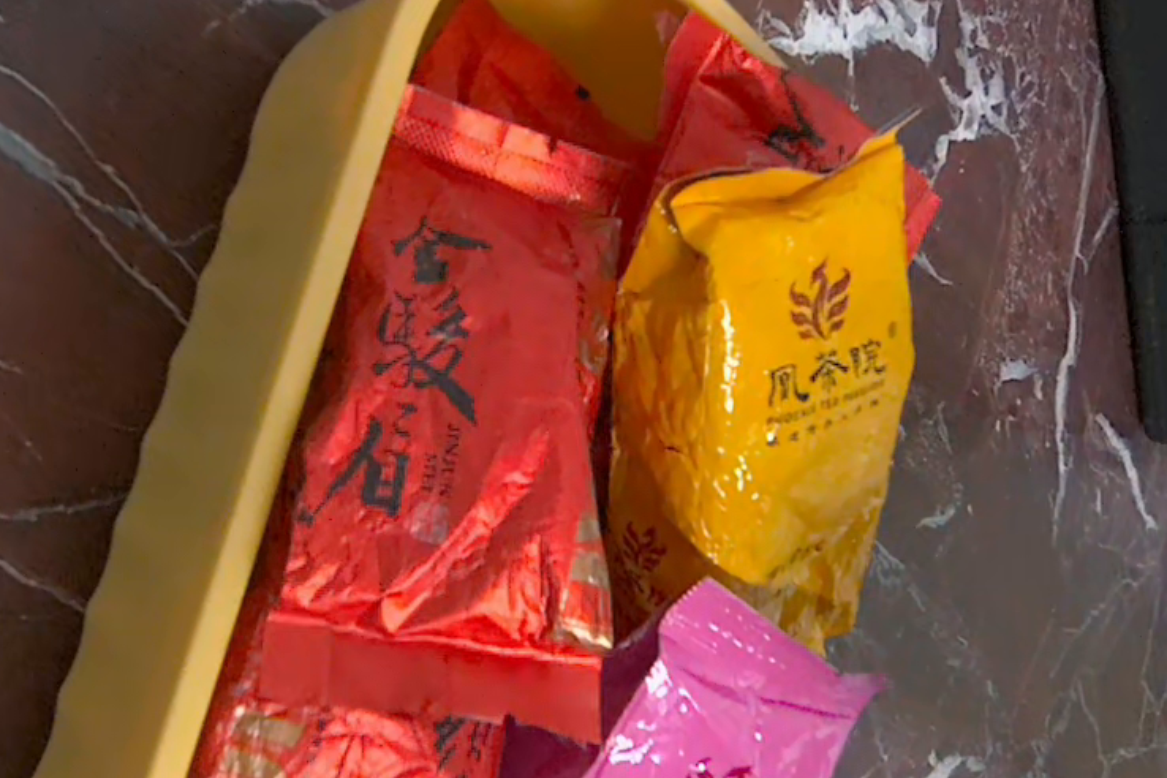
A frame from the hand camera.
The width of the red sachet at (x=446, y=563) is four centimetres.
